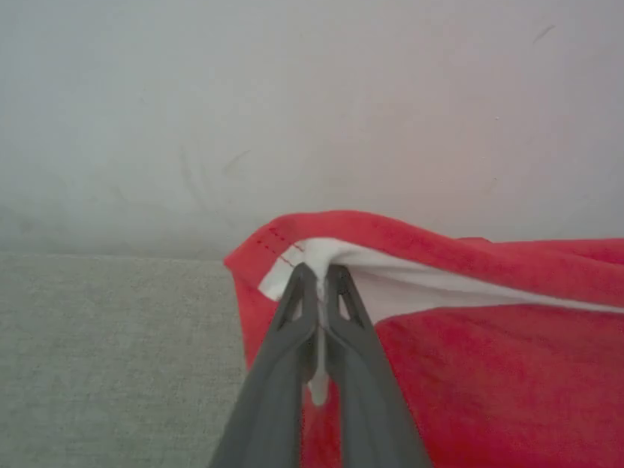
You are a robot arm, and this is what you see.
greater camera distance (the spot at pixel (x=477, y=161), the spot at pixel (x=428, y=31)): The spot at pixel (x=477, y=161)
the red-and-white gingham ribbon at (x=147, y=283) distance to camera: Not in the image
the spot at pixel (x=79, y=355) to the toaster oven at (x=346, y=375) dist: Not in frame
